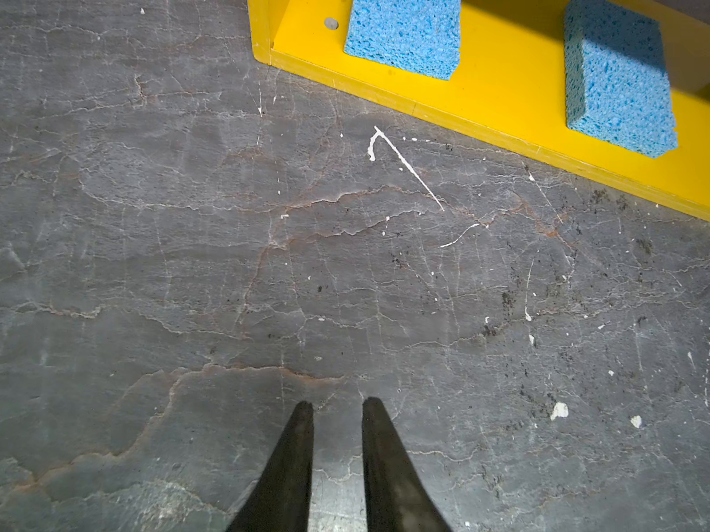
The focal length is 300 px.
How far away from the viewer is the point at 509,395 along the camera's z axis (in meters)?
0.176

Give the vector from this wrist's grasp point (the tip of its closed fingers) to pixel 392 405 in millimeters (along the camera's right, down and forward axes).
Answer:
(25, 21, 65)

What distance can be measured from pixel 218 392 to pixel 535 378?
0.175 metres

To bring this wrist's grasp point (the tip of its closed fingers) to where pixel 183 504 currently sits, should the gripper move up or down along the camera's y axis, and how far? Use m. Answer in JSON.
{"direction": "down", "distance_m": 0.051}

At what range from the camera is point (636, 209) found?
232 millimetres

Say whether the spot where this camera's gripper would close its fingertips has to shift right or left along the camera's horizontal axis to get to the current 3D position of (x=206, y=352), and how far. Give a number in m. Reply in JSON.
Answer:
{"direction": "left", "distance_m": 0.068}

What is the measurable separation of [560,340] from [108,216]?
26.6 cm

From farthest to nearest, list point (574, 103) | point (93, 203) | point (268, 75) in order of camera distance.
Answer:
point (574, 103)
point (268, 75)
point (93, 203)

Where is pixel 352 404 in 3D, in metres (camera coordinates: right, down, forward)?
(-0.002, 0.066, 0.157)

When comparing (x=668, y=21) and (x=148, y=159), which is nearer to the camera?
(x=148, y=159)

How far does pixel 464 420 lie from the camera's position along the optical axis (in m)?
0.167

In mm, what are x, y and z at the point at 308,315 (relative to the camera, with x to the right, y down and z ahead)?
(-26, 25, 162)

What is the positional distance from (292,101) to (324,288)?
4.61 inches

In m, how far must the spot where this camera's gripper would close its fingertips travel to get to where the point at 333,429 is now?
0.063

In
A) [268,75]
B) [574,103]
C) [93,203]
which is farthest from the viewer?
[574,103]

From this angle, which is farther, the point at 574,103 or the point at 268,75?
the point at 574,103

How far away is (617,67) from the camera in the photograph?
227 mm

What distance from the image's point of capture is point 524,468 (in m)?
0.169

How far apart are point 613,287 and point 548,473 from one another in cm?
11.9

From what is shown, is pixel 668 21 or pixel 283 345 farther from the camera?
pixel 668 21

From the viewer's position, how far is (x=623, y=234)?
22.2 centimetres

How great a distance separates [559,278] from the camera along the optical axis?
20.0cm

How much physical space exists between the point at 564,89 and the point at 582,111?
0.032m

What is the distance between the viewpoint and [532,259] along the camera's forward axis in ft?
0.655

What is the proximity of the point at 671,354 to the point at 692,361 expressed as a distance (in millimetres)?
15

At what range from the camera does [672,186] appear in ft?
0.751

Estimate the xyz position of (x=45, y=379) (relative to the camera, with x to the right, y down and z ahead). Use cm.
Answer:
(-14.0, 4.8, 12.9)
